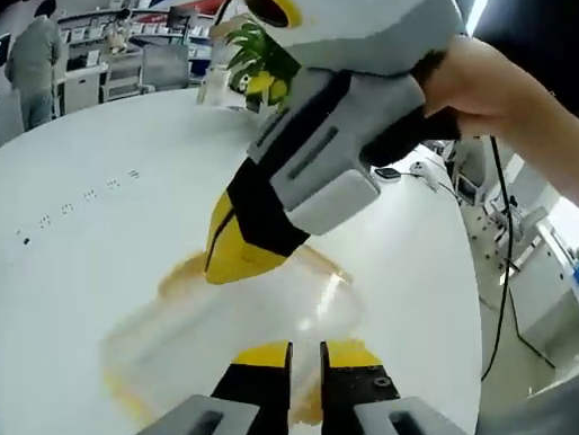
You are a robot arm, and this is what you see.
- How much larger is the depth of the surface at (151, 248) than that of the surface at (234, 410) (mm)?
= 184
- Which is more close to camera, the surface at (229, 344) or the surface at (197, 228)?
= surface at (229, 344)
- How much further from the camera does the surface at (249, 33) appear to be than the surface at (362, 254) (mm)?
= 63
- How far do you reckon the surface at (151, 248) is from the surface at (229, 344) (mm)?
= 138
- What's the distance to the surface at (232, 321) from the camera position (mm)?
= 201
